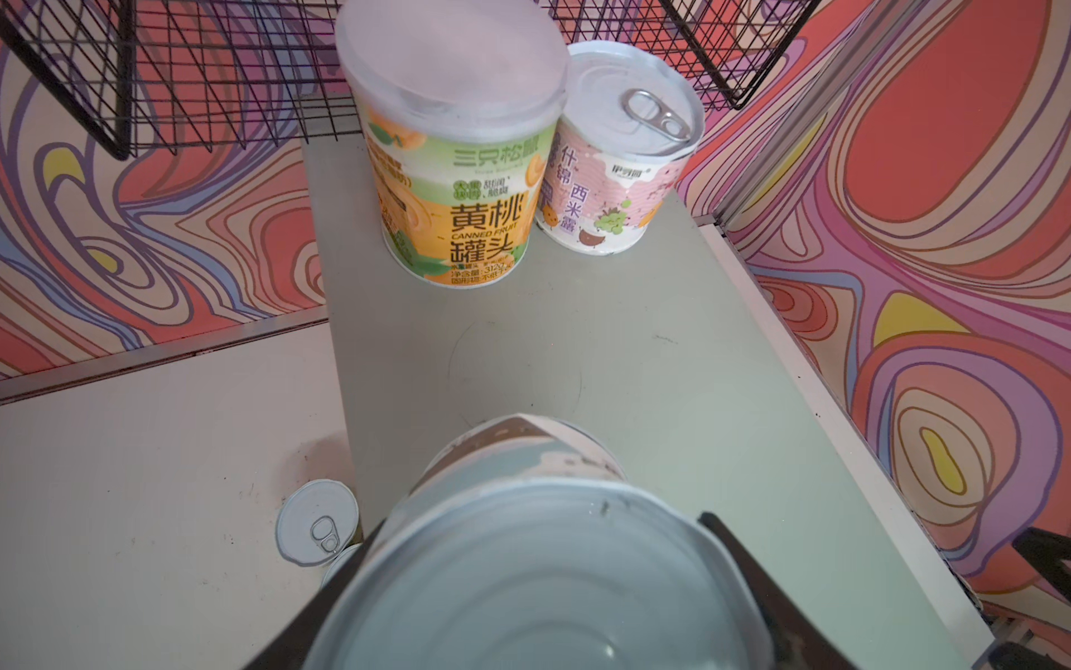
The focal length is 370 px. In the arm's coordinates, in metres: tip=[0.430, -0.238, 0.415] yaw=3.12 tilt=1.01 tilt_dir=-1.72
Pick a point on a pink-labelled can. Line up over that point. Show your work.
Pink-labelled can: at (630, 127)
Spot straight below the gripper: (506, 551)
Error right in the image ≈ 0.039 m
Error up in the image ≈ 0.150 m
Image right, in the arm's axes = (cos(yaw), sin(yaw)) = (cos(3.12), sin(3.12)) = (-1.000, 0.022)
Image up, in the arm's axes = (-sin(yaw), cos(yaw)) = (-0.022, -1.000)
Move = error right * image right + error up * image up = 0.039 * (-1.000, 0.022) + 0.150 * (-0.022, -1.000) = (-0.042, -0.149) m
New position = tip + move = (0.430, -0.238) + (-0.042, -0.149) = (0.388, -0.387) m
Distance to move = sqrt((-0.042)^2 + (-0.149)^2) = 0.155 m
Lined up before moving (within 0.02 m)? 0.155 >= 0.02, so no
